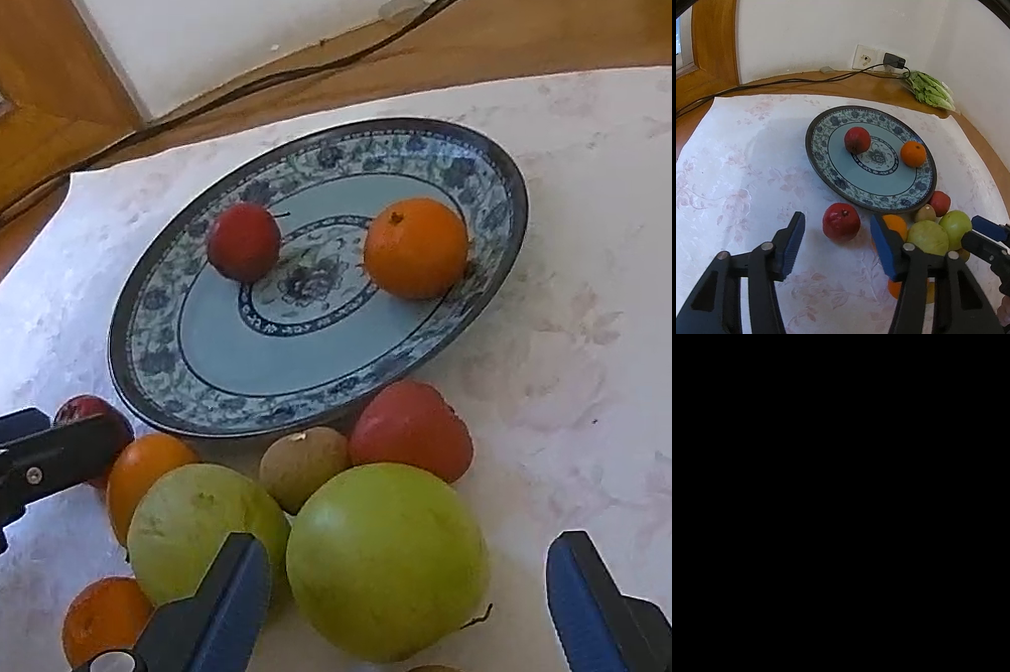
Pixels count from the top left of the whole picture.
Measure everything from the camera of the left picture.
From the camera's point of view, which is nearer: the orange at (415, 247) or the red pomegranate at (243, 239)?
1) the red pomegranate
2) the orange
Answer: 2) the orange
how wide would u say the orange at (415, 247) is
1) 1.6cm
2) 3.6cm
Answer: 2) 3.6cm
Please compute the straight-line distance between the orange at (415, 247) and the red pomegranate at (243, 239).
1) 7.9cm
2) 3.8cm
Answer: 1) 7.9cm
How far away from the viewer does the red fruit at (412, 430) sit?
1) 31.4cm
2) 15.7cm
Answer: 2) 15.7cm
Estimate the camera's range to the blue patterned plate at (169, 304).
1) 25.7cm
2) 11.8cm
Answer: 1) 25.7cm
